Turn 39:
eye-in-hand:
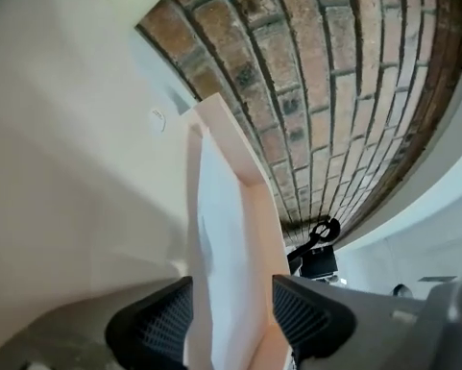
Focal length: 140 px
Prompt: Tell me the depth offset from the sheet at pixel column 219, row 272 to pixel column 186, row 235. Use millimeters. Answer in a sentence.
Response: My estimate is -20 millimetres.

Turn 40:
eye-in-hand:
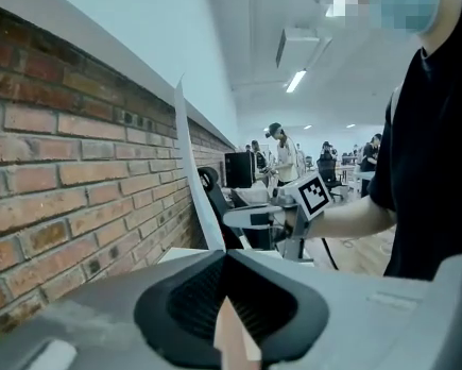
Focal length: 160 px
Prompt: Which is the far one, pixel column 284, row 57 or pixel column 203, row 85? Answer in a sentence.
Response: I'd go with pixel column 284, row 57.

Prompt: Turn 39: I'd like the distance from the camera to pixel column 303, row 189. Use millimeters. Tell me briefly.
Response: Maybe 518 millimetres.

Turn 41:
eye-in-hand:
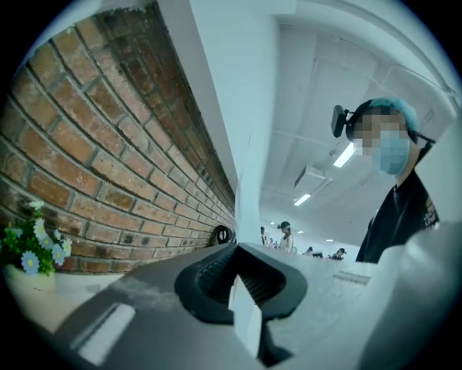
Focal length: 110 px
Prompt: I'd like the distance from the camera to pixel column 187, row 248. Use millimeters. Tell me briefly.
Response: Somewhere near 624 millimetres.

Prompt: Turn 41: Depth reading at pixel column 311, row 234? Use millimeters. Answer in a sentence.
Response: I'd say 4590 millimetres.

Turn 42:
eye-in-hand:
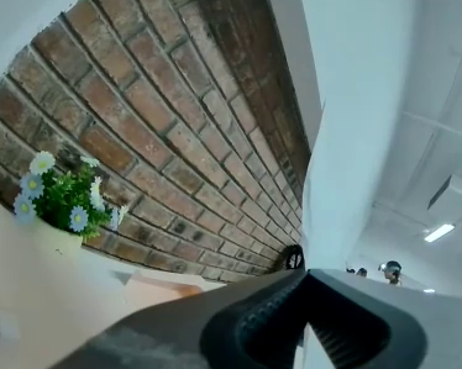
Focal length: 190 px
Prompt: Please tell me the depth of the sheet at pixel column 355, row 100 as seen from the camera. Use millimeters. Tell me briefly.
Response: Roughly 584 millimetres from the viewpoint.

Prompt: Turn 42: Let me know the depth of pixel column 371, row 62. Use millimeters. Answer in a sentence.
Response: That's 520 millimetres.

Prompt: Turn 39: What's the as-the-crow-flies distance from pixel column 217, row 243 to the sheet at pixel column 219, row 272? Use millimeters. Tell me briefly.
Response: Estimated: 32 millimetres.

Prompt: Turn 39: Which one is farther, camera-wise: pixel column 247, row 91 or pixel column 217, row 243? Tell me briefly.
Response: pixel column 247, row 91

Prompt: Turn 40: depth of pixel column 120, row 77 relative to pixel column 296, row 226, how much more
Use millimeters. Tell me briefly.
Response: Close to 131 millimetres.

